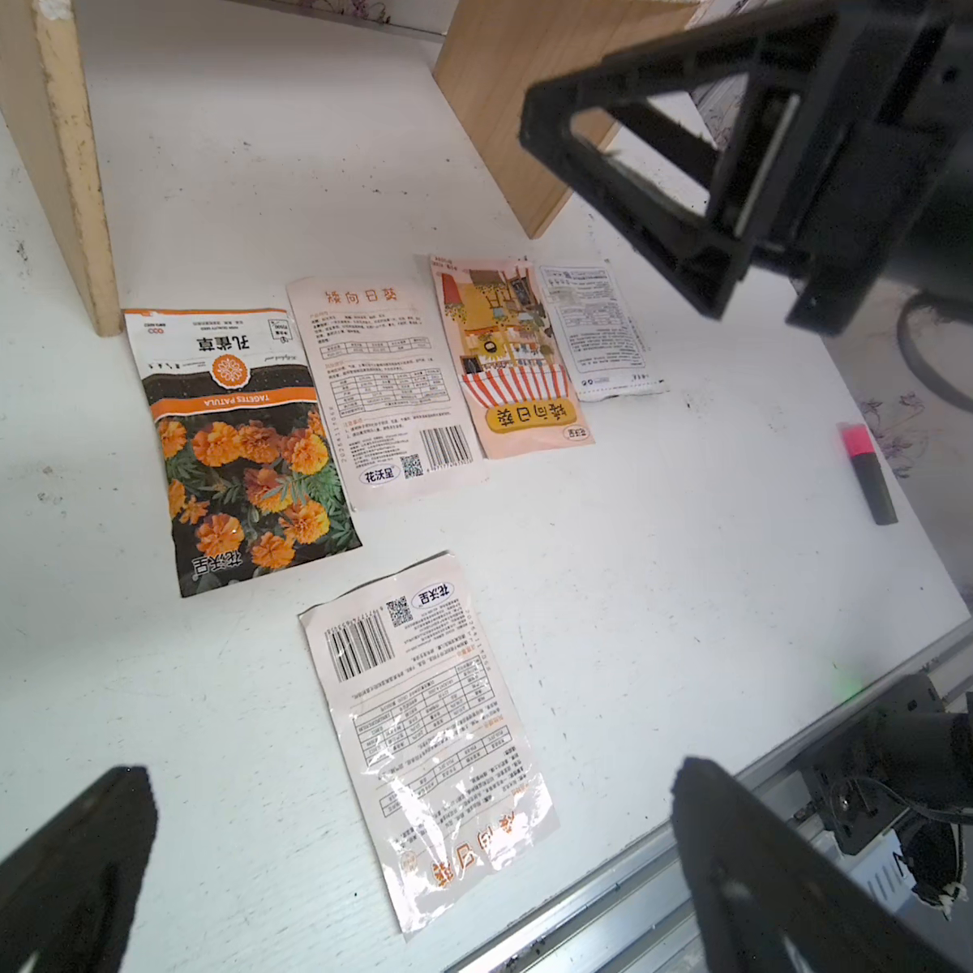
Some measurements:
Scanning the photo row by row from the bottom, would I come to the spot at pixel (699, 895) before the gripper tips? yes
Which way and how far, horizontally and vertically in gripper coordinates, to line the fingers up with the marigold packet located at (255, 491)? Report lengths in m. 0.10 m to the left and 0.07 m down
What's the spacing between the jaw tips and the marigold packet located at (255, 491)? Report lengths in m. 0.27 m
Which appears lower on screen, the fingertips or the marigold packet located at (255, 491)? the fingertips
